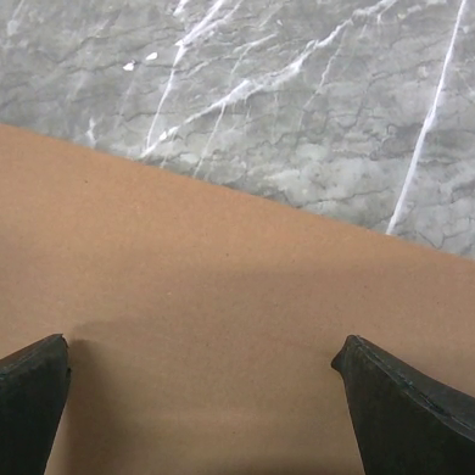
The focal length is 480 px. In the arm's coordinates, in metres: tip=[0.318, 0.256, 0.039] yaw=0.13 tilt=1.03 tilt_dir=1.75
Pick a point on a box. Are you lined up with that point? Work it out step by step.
Box: at (205, 303)
Spot straight below the gripper: (205, 349)
Gap right in the picture: about 0.000 m
Gap up in the picture: about 0.015 m
Picture right, in the arm's axes = (cos(yaw), sin(yaw)) = (cos(0.13), sin(0.13)) = (0.992, 0.130)
Picture up, in the arm's axes = (-sin(yaw), cos(yaw)) = (-0.130, 0.992)
Move = gap right * picture right + gap up * picture up = 0.000 * (0.992, 0.130) + 0.015 * (-0.130, 0.992) = (-0.002, 0.015) m
Goal = tip + move = (0.318, 0.256) + (-0.002, 0.015) = (0.316, 0.271) m
Length of the move = sqrt((-0.002)^2 + 0.015^2) = 0.015 m
Lined up (within 0.02 m)? 0.015 < 0.02, so yes
